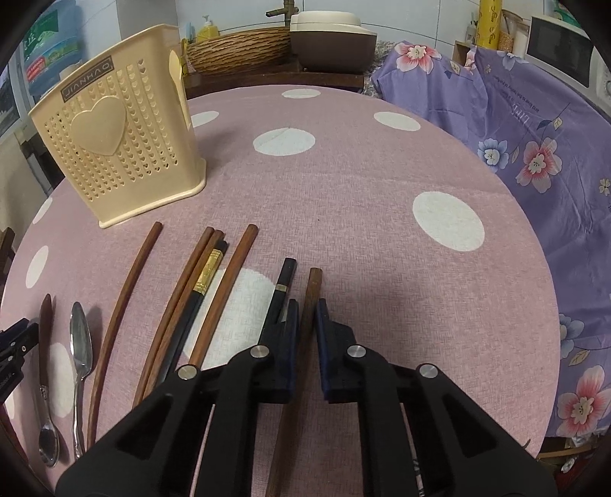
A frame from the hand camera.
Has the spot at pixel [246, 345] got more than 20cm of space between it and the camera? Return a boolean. false
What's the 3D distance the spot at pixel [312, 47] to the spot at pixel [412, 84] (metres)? The distance is about 0.268m.
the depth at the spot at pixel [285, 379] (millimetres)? 69mm, roughly.
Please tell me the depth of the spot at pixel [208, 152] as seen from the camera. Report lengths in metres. Roughly 0.238m from the viewpoint.
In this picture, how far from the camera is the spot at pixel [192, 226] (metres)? Close to 0.169m.
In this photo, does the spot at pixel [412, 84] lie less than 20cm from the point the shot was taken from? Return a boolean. false
